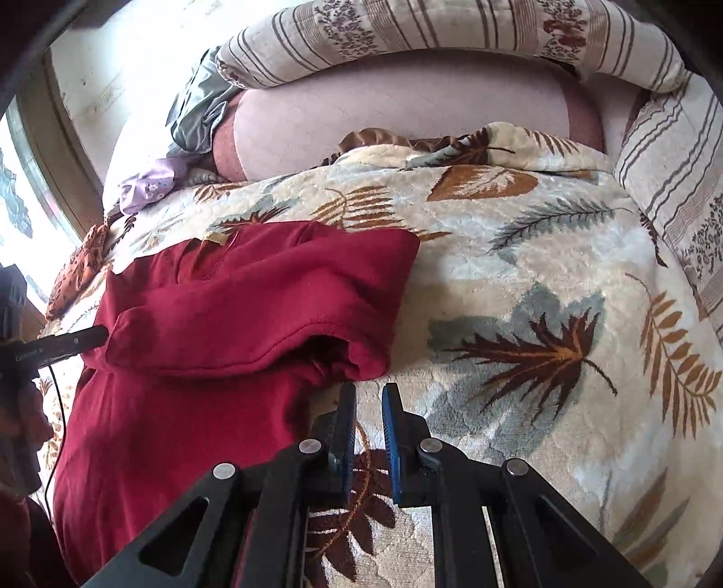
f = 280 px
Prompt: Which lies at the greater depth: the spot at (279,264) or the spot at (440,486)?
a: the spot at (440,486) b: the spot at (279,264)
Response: b: the spot at (279,264)

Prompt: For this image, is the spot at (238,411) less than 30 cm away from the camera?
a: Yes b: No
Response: a: Yes

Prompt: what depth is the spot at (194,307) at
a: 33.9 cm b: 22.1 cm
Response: b: 22.1 cm

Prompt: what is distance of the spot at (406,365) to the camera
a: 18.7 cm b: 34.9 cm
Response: a: 18.7 cm

